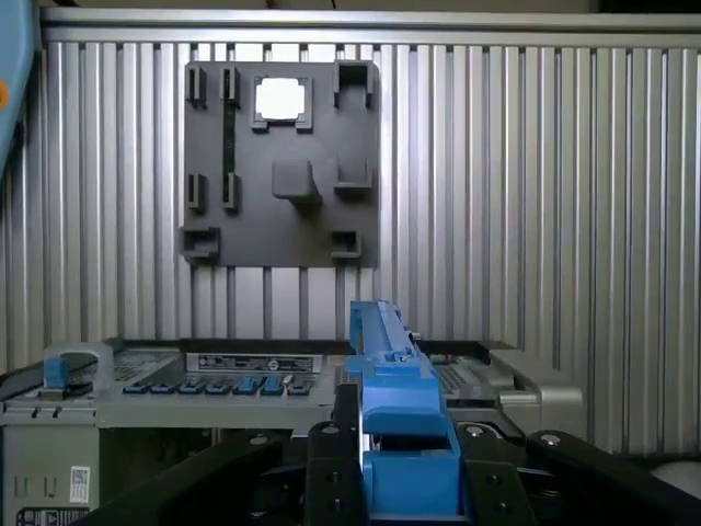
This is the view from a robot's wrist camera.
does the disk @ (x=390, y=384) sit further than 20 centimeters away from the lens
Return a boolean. false
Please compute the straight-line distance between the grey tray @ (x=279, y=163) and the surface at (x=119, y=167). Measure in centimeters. approx 24 centimeters
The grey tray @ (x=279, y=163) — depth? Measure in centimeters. About 32 centimeters.
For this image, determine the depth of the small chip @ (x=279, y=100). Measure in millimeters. 448 millimeters, roughly.
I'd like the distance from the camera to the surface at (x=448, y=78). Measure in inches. The camera is 19 inches from the surface at (x=448, y=78).
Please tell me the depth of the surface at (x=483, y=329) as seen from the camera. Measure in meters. The depth is 0.47 meters.
